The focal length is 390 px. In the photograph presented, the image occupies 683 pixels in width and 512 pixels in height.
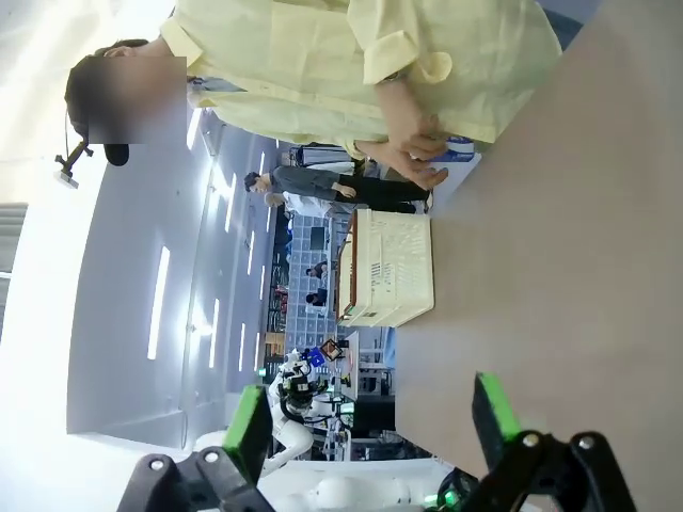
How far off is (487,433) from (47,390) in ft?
8.399

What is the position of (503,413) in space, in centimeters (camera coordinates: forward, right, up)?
(10.7, 5.0, -4.6)

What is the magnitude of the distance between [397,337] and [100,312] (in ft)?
7.276

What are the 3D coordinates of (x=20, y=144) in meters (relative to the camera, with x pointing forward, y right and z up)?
(2.110, -2.462, 0.922)

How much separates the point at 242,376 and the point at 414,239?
517.6cm

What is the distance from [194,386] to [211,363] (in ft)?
2.175

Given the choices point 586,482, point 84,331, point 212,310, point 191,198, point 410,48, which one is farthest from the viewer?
point 212,310

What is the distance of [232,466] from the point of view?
9.3 centimetres

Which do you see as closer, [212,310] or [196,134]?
[196,134]

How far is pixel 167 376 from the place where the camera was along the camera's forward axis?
11.657 ft

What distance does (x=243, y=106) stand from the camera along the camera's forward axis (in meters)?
0.674

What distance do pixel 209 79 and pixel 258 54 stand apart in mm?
113

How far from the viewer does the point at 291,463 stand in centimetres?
187.1

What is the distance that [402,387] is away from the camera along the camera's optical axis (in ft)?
3.772

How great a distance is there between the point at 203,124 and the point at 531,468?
511.5 centimetres

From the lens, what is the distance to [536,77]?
0.570m

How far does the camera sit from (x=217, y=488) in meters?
0.085

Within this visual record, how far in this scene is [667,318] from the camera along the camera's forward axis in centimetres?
26.1

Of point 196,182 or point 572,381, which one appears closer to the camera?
point 572,381

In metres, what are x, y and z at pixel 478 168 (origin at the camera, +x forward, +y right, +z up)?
(0.709, 0.266, 0.190)

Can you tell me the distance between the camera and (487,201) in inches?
26.30

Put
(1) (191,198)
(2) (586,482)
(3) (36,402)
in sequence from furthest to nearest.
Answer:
(1) (191,198) → (3) (36,402) → (2) (586,482)

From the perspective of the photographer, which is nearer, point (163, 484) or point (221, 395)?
point (163, 484)
